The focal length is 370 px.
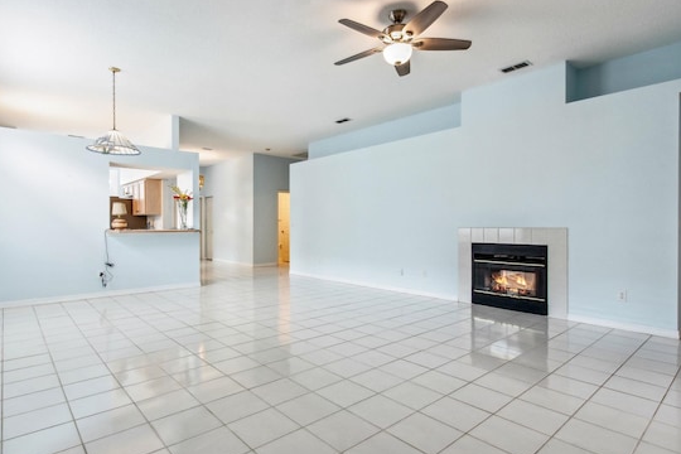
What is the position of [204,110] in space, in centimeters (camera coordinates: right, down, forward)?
(-225, -192, 616)

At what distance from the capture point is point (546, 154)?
15.2ft

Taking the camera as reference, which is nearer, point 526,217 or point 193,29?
point 193,29

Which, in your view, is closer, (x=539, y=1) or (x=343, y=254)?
(x=539, y=1)

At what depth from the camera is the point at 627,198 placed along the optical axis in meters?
4.07

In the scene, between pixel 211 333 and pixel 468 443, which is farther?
pixel 211 333

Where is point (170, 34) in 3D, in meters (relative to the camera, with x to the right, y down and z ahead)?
(-1.69, -1.91, 3.71)

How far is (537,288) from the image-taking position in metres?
4.73

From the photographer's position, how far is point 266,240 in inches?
401

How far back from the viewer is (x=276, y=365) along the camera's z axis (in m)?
2.96

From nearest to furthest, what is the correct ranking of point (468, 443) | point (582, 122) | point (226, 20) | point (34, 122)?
point (468, 443) → point (226, 20) → point (582, 122) → point (34, 122)

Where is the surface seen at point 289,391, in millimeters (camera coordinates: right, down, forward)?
(-348, 1112, 2493)

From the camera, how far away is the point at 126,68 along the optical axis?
4.49 metres

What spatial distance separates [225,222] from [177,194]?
4.16 metres

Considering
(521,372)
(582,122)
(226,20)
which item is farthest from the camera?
(582,122)

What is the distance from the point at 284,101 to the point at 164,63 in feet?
6.09

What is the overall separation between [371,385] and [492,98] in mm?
4256

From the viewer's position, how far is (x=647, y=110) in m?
3.96

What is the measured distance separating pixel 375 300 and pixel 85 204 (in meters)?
4.64

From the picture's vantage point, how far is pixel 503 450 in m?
1.87

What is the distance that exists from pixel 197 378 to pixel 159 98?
4.50 metres

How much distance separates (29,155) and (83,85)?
1.29m

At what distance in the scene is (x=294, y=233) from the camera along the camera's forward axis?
28.7 ft
